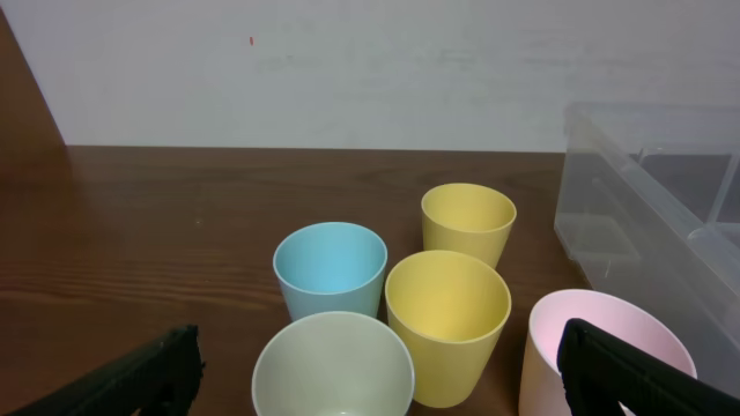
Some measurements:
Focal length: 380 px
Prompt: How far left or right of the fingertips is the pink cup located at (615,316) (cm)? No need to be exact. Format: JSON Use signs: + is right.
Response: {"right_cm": 14}

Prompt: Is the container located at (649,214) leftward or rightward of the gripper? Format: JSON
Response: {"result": "right"}

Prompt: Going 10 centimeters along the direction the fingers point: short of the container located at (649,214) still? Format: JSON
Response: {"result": true}

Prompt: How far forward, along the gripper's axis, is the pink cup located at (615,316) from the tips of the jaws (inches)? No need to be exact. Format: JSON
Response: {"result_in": 4}

